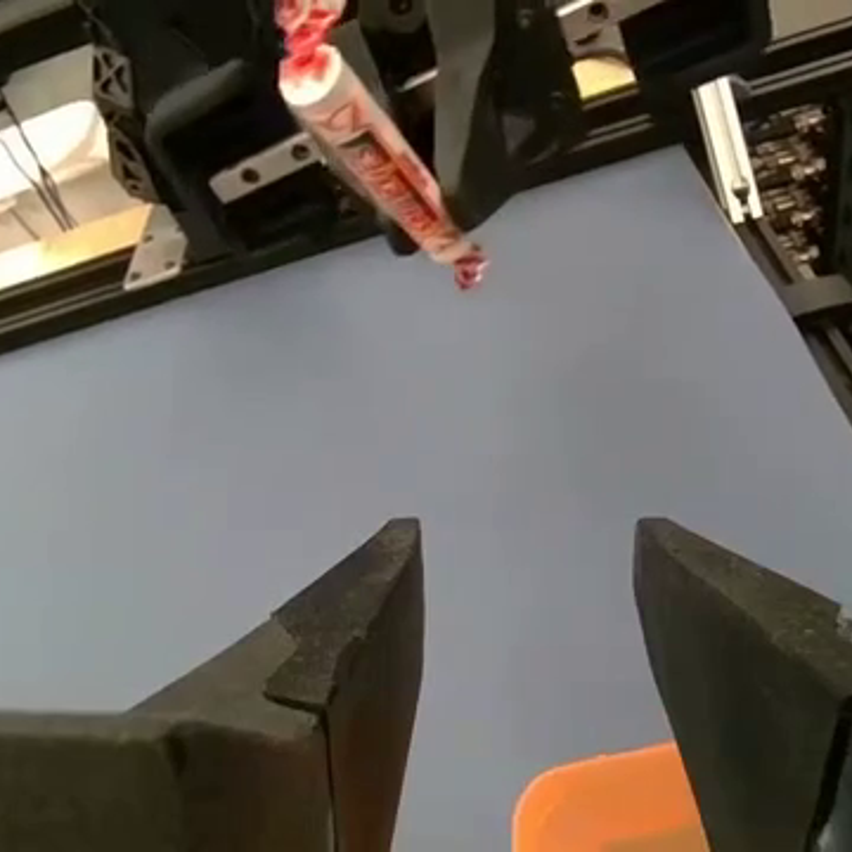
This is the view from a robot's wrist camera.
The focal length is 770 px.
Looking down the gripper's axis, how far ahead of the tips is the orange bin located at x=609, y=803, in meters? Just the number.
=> 0.094
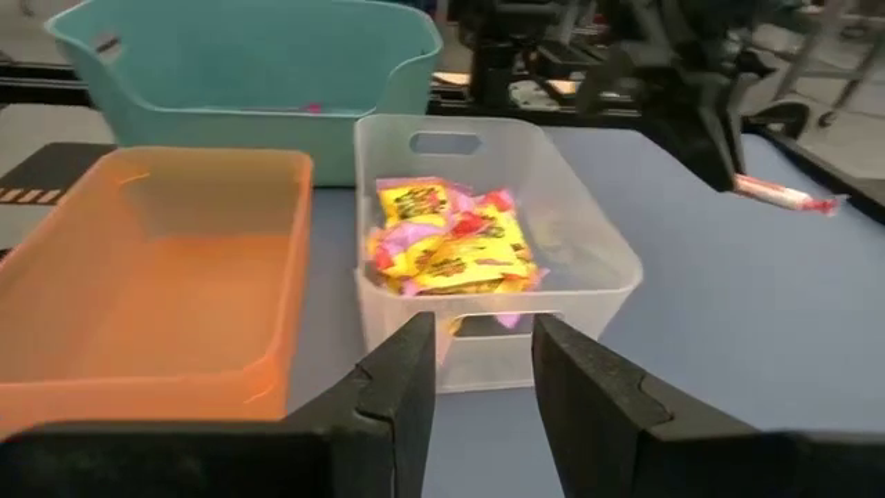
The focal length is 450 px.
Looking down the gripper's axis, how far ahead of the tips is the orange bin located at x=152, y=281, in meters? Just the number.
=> 0.167
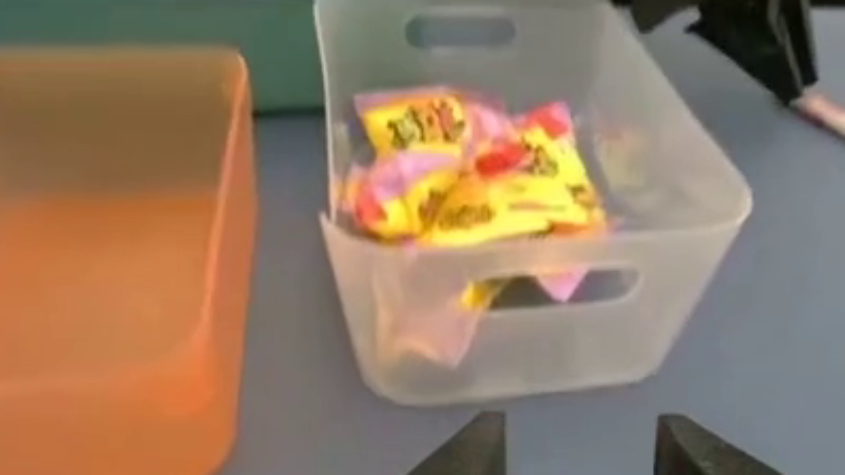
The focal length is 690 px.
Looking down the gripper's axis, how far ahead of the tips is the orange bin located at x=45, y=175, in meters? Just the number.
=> 0.219
